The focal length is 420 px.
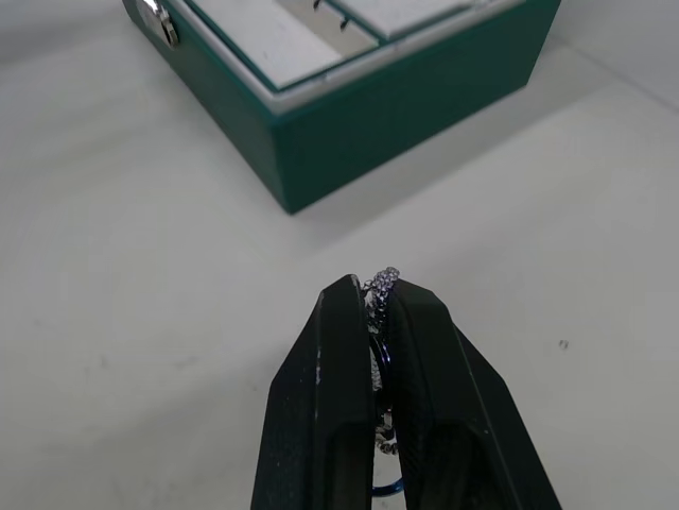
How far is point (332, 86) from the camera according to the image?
0.158m

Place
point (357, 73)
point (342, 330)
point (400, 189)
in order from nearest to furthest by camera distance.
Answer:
1. point (342, 330)
2. point (357, 73)
3. point (400, 189)

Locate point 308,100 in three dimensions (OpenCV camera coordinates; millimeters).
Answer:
(-12, -58, 157)

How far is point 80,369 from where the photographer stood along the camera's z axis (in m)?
0.163

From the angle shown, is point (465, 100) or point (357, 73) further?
point (465, 100)

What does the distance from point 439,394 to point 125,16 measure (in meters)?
0.337

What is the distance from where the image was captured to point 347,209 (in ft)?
0.652

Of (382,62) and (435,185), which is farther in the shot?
(435,185)

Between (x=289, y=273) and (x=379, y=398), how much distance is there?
0.109 m

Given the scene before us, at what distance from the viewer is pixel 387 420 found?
3.10 inches

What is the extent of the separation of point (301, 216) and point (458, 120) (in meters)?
0.103

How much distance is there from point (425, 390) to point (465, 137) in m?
0.186

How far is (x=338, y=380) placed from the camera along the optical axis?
0.062 metres

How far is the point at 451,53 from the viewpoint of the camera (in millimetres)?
180

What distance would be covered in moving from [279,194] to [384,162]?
0.188 feet

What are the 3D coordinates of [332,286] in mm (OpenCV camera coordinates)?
(-1, 7, 89)

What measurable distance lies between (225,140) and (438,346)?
0.192m

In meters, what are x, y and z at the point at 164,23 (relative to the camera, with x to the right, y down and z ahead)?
(-0.086, -0.113, 0.202)

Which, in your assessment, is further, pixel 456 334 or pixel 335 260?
pixel 335 260

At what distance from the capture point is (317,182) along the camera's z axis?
0.192m

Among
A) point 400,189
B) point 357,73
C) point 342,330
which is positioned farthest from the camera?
point 400,189

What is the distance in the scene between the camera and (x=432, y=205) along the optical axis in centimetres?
19.8

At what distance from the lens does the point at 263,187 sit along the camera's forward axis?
0.208 m
